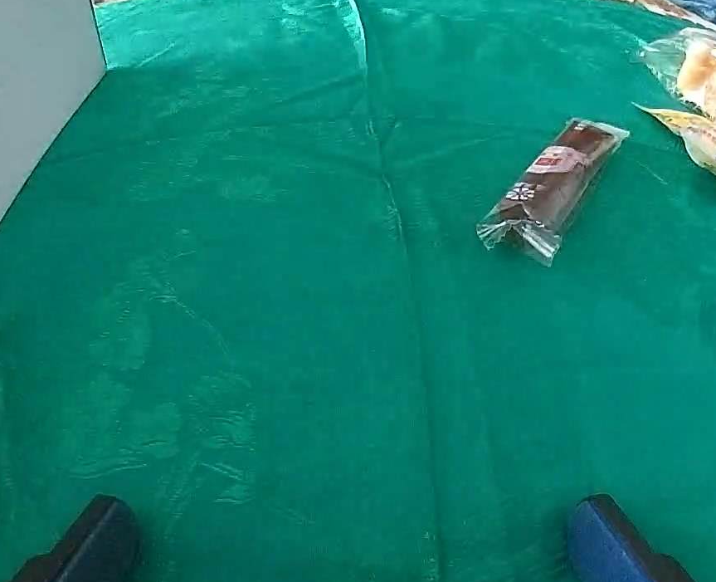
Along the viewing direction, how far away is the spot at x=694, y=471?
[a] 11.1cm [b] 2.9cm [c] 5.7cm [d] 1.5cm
[a] 11.1cm
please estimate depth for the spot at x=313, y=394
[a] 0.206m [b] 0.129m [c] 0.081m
[b] 0.129m
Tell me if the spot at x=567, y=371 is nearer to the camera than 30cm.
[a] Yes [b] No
[a] Yes
